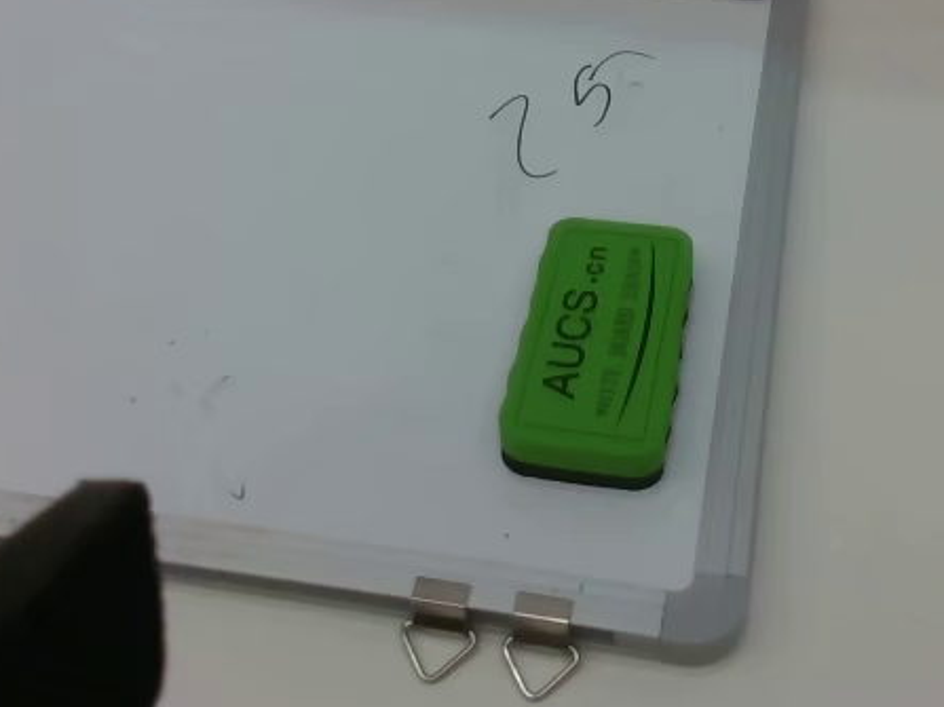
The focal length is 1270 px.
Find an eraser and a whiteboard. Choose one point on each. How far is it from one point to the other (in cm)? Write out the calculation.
Eraser: pixel (598, 353), depth ≈ 44.8 cm
Whiteboard: pixel (201, 165), depth ≈ 56.7 cm
Offset in the image plane ≈ 18.6 cm
Depth offset = 56.7 - 44.8 = 11.9 cm
Distance = √(offset in the image plane² + depth offset²) = √(18.6² + 11.9²) = 22.1 cm
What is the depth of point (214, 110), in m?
0.593
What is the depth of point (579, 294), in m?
0.468
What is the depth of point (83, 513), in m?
0.105
